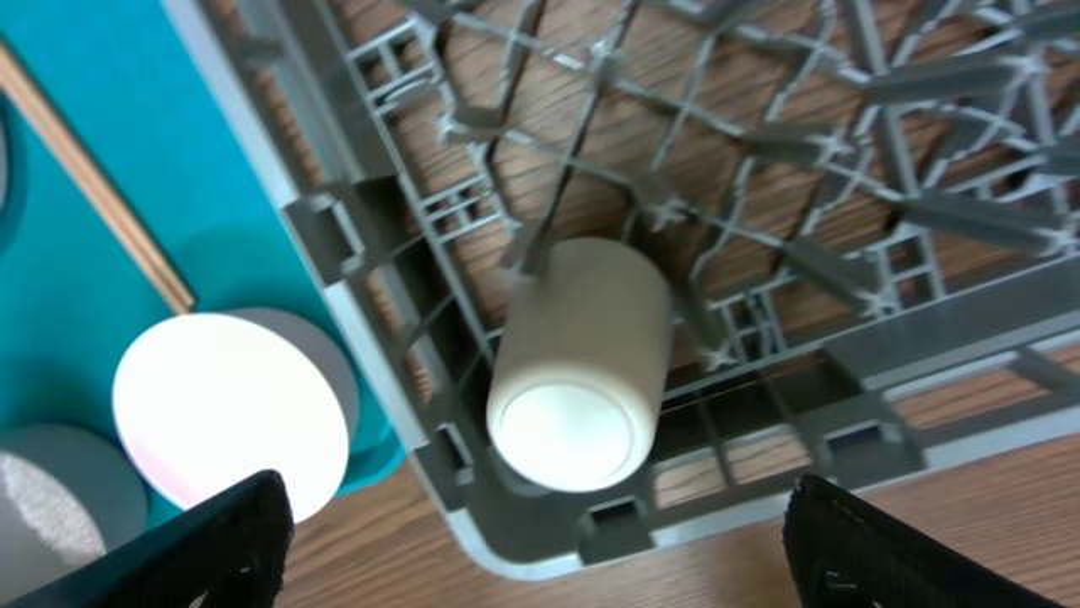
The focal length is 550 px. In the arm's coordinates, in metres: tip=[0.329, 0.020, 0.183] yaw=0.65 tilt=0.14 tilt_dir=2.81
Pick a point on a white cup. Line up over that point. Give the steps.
White cup: at (581, 365)
Spot straight below the gripper: (559, 312)
Error right in the image: about 0.008 m
Error up in the image: about -0.010 m
Image right, in the arm's axes = (cos(yaw), sin(yaw)) = (cos(0.65), sin(0.65)) = (0.796, 0.605)
Image up, in the arm's axes = (-sin(yaw), cos(yaw)) = (-0.605, 0.796)
Move = error right * image right + error up * image up = 0.008 * (0.796, 0.605) + (-0.010) * (-0.605, 0.796) = (0.012, -0.003) m
Goal = tip + move = (0.329, 0.020) + (0.012, -0.003) = (0.341, 0.017) m
Distance to move = sqrt(0.012^2 + (-0.003)^2) = 0.012 m
Lined up before moving (within 0.02 m)? 0.012 < 0.02, so yes
